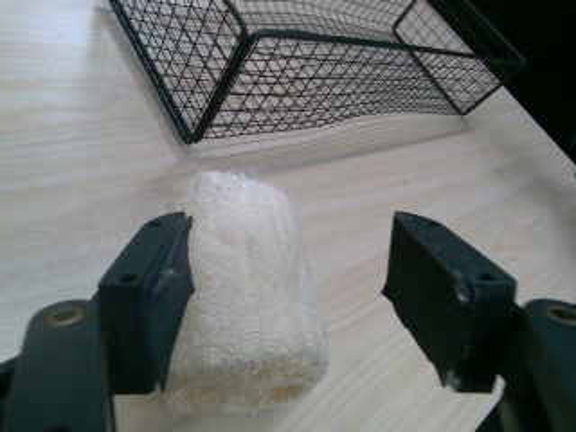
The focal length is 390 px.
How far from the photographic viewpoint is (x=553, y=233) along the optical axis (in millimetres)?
418

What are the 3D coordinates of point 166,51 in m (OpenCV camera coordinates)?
(-0.082, -0.111, 0.257)

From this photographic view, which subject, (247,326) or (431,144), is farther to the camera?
(431,144)

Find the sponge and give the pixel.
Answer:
(249,290)

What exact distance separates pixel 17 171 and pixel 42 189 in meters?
0.013

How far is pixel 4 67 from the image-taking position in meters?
0.185

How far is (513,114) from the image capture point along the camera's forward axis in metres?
0.563

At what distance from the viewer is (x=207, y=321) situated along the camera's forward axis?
0.097m

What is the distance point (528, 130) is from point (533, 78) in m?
0.125

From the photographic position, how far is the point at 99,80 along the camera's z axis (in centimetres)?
21.4

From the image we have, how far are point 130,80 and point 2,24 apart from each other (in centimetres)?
7.1

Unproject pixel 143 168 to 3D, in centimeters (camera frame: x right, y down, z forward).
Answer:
(-7.6, -2.5, 19.9)

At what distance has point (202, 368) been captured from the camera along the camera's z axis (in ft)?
0.302

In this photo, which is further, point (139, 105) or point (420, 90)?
point (420, 90)

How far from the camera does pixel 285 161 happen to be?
0.261 meters

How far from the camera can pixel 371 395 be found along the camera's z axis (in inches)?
7.89

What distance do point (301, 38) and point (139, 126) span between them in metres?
0.099

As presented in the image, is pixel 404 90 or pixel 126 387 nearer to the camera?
pixel 126 387
